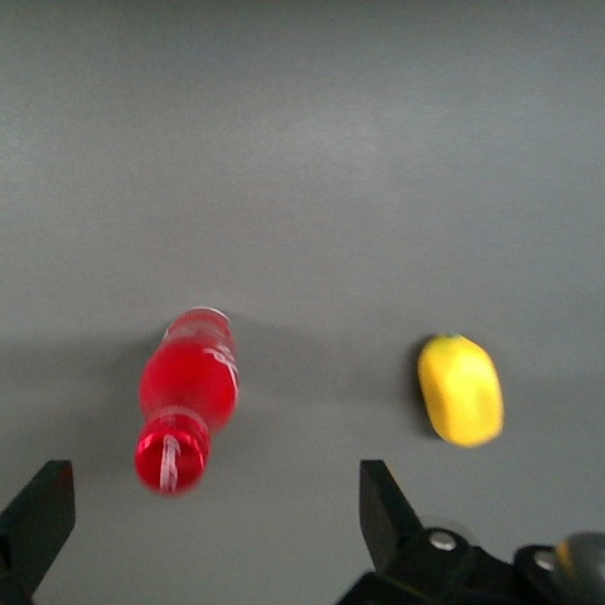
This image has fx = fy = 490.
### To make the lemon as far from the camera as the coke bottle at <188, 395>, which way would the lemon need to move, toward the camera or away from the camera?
toward the camera

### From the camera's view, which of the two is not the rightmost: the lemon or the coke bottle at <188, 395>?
the coke bottle

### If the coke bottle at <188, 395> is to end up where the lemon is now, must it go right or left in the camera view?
right

